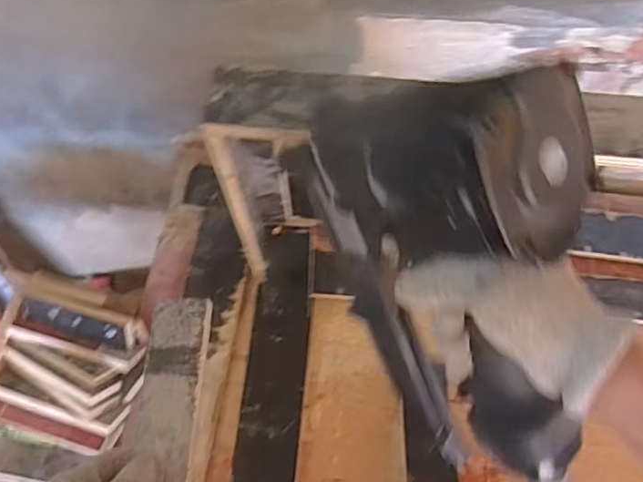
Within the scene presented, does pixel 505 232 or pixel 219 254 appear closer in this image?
pixel 505 232

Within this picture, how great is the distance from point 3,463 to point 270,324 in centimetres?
37.5

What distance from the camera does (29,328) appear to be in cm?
82.1

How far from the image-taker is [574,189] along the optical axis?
27.8cm

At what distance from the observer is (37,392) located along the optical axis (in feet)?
2.57

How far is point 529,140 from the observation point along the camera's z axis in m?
0.26

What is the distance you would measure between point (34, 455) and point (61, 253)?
733 millimetres

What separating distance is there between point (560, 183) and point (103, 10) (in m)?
0.66

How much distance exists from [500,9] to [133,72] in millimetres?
484

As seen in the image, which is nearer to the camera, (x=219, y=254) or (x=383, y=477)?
(x=383, y=477)

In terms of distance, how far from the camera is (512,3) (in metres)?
0.64

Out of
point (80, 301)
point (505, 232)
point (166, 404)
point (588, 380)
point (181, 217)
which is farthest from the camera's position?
point (181, 217)

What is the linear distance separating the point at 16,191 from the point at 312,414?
0.76 metres

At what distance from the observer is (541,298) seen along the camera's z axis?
1.003 ft

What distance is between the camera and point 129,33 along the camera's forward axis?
767mm

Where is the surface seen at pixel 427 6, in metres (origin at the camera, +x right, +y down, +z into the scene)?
(0.118, -0.260, 0.673)

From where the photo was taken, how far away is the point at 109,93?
0.88 meters

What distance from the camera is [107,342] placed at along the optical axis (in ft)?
2.59

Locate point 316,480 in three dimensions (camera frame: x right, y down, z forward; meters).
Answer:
(-0.006, 0.300, 0.748)

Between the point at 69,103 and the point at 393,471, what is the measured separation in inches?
27.56

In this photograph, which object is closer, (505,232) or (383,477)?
(505,232)

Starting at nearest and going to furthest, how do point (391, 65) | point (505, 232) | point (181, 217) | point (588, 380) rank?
point (505, 232), point (588, 380), point (391, 65), point (181, 217)

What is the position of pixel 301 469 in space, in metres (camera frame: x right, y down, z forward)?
(-0.025, 0.288, 0.751)
